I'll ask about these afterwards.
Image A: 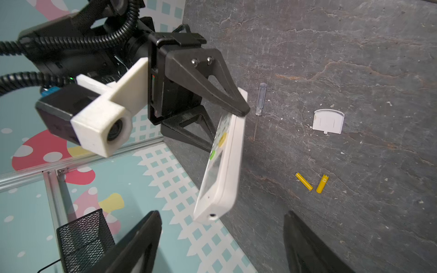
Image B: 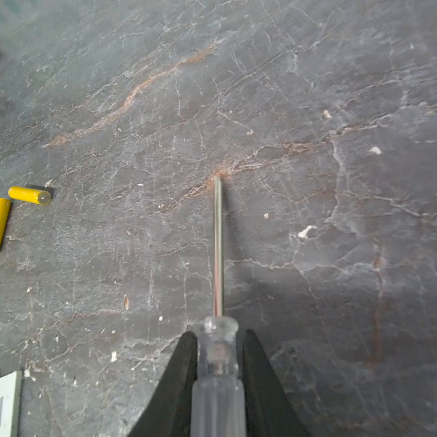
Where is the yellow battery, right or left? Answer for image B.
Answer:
left
